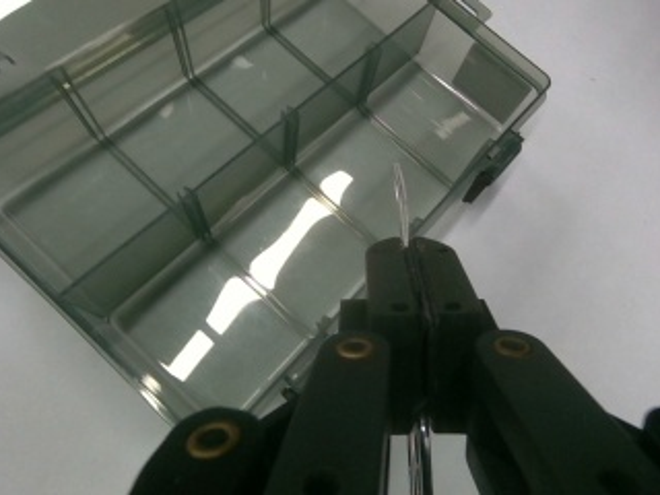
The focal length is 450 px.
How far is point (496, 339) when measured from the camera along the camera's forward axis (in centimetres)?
7.1

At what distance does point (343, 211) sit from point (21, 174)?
0.427 ft

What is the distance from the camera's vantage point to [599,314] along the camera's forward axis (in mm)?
204

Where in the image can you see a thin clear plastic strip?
(401, 207)

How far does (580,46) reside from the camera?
25.5cm

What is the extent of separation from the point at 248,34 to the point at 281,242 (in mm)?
109

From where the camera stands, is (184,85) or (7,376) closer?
(7,376)

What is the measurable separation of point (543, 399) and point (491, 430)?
1.1cm

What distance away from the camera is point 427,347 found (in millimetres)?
77

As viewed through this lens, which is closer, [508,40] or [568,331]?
[568,331]

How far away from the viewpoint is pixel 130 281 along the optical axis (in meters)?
0.167

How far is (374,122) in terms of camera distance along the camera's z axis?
0.217 meters

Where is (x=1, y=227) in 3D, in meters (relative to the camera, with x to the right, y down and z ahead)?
(-0.126, -0.008, 0.181)

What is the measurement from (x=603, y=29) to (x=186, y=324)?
29.0cm

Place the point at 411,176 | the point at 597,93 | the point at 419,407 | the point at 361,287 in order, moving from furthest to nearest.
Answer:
the point at 597,93 > the point at 411,176 > the point at 361,287 > the point at 419,407

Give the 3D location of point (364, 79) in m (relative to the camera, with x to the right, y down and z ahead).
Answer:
(0.015, -0.075, 0.199)

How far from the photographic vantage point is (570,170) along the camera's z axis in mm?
227

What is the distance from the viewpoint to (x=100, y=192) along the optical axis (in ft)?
0.626
